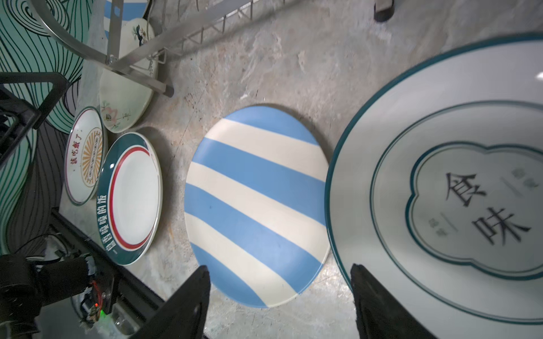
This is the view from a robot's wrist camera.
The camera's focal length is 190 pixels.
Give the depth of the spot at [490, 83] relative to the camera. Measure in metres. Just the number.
0.131
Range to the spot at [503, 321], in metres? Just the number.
0.122
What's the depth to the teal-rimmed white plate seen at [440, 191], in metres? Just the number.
0.143
